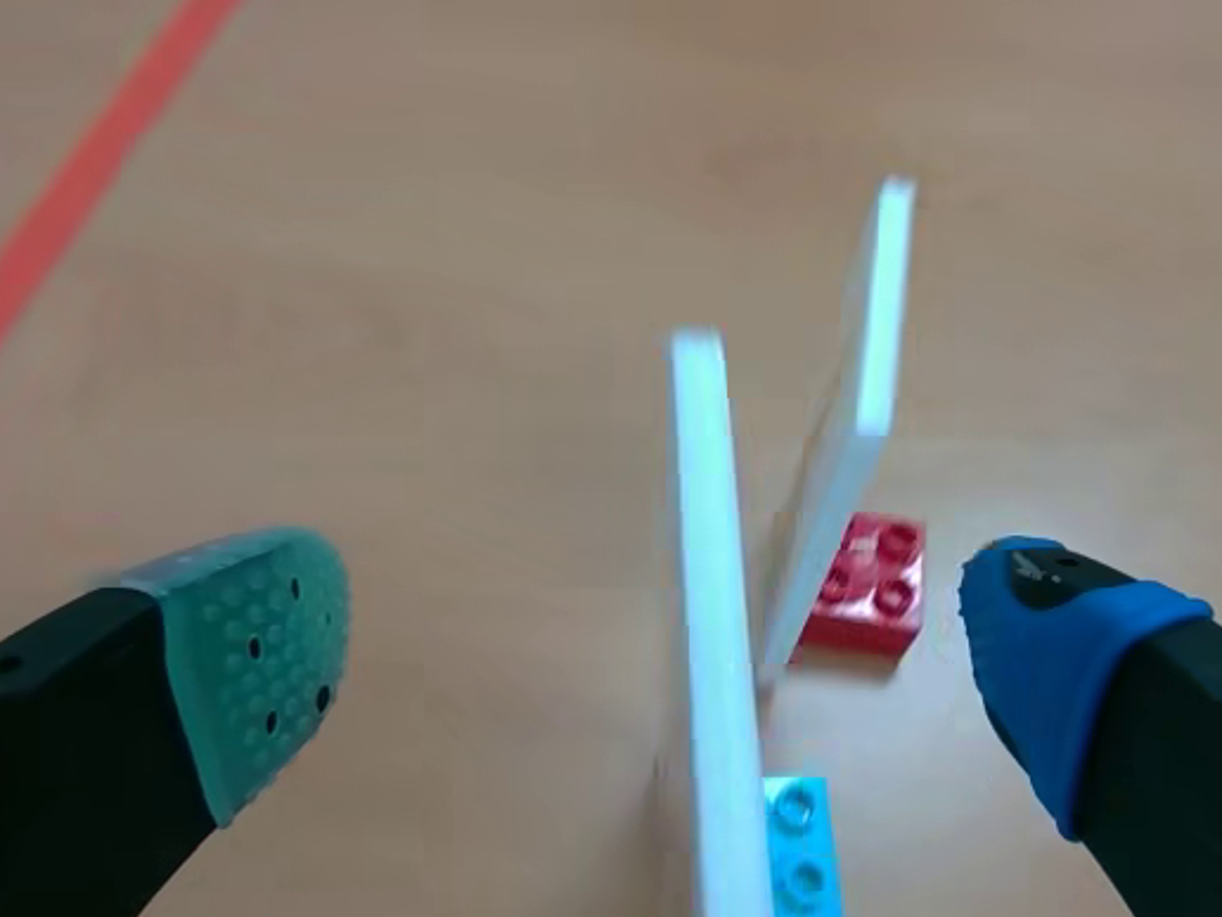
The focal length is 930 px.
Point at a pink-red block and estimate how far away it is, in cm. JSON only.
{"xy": [865, 610], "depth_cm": 24.2}
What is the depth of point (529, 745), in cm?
23.3
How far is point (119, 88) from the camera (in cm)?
35.0
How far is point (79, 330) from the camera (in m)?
0.290
